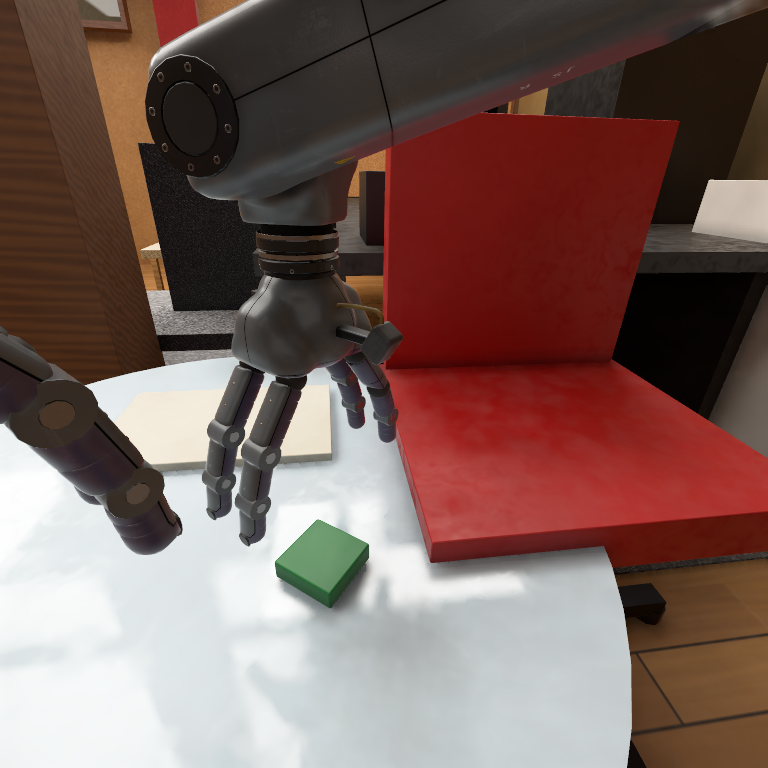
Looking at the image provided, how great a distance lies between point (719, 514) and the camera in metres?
0.474

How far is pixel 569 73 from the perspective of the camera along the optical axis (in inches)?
6.90

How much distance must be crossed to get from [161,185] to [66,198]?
471 millimetres

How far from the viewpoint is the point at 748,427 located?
125.2 centimetres

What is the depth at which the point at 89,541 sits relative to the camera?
18.10 inches

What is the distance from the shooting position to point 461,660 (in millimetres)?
354

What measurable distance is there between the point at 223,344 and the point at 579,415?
3.133 ft

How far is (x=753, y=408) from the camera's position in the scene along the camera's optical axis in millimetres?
1235

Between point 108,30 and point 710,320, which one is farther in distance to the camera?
point 108,30

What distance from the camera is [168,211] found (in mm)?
1227

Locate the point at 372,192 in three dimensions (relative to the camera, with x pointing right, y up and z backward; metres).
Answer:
(-0.026, 0.435, -0.940)

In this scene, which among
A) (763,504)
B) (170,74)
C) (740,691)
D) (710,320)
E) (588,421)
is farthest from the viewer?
(710,320)

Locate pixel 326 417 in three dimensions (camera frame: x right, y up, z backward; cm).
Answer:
(-9.4, -5.5, -67.8)

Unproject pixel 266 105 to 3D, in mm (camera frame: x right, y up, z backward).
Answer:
(-51, 121, -179)

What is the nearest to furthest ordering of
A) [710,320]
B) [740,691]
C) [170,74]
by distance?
1. [170,74]
2. [740,691]
3. [710,320]

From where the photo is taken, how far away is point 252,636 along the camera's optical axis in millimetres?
369

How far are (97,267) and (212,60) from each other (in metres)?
0.870

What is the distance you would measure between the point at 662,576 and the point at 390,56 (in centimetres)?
128.3

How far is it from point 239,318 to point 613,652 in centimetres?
42.0

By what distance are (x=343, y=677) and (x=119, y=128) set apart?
5046mm

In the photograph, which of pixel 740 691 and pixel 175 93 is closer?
pixel 175 93

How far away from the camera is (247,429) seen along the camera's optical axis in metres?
0.642

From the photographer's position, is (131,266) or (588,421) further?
(131,266)
